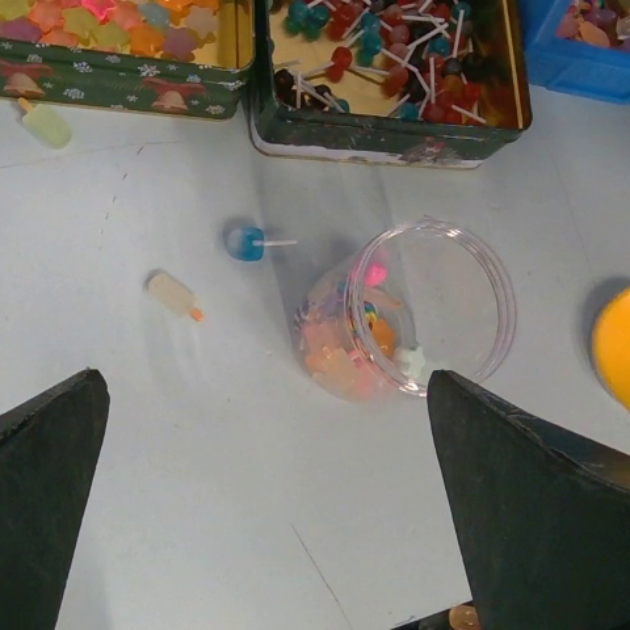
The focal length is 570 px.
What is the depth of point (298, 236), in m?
0.355
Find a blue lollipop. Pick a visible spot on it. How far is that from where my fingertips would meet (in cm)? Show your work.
Where the fingertips would meet: pixel (260, 383), depth ≈ 14.9 cm
Blue lollipop: pixel (246, 242), depth ≈ 33.9 cm
Ahead = object depth - fingertip depth = 33.9 - 14.9 = 19.0 cm
Right of the fingertips ≈ -1.2 cm
Down from the fingertips ≈ -6.2 cm
Total distance = √(ahead² + right² + down²) = √(19.0² + (-1.2)² + (-6.2)²) = 20.0 cm
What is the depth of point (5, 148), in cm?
31.8
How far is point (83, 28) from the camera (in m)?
0.333
